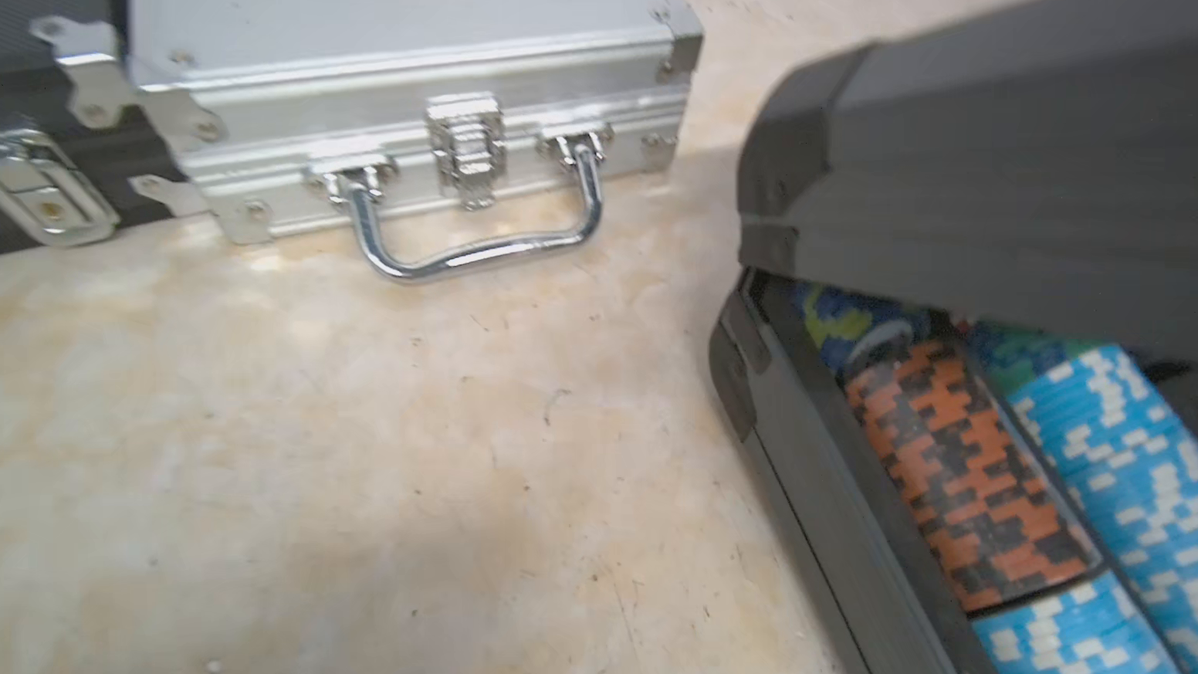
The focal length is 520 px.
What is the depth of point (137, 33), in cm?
16.6
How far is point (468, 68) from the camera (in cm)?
19.0
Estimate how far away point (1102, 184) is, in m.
0.076
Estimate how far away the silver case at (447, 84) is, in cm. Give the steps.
Real size: about 19.7 cm
Edges: (133, 84), (688, 84)
Size in pixels = 688 - 133 = 555 px
Depth = focal length * real size / size in pixels = 520 * 19.7 / 555 = 18.5 cm
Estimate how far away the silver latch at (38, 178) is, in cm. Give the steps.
Real size: about 2.9 cm
Edges: (7, 213), (62, 152)
Size in pixels = sqrt((62 - 7)^2 + (213 - 152)^2) = 82 px
Depth = focal length * real size / size in pixels = 520 * 2.9 / 82 = 18.4 cm
